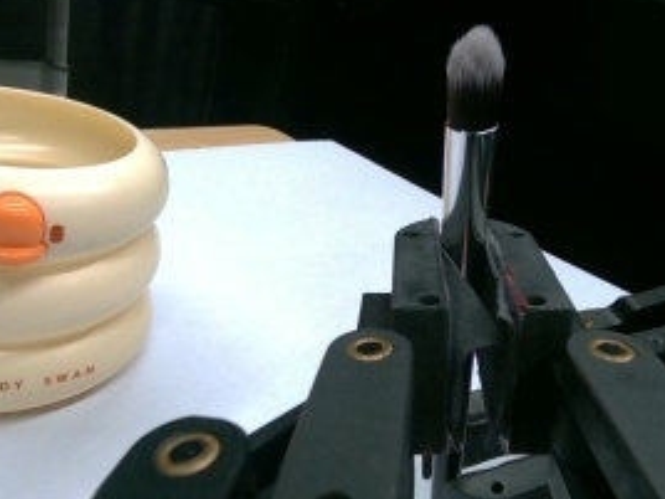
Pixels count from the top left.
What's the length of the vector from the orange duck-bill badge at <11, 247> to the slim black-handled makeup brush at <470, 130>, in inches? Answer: Somewhere around 6 in.
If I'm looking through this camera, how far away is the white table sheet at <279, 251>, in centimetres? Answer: It's about 38 cm away.
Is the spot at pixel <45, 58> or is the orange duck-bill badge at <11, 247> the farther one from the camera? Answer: The spot at pixel <45, 58> is more distant.
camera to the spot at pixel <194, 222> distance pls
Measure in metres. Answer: I'd say 0.39 m.
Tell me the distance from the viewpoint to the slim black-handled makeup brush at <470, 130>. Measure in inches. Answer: Maybe 3 in.
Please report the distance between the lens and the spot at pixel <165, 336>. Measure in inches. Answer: 11 in from the camera.
